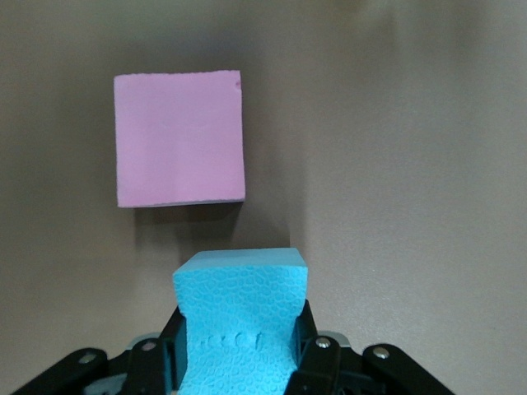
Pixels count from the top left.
The pink foam cube vs the light blue block, which is nearer the lens? the light blue block
Let me know whether the pink foam cube exceeds 3 cm in width. yes
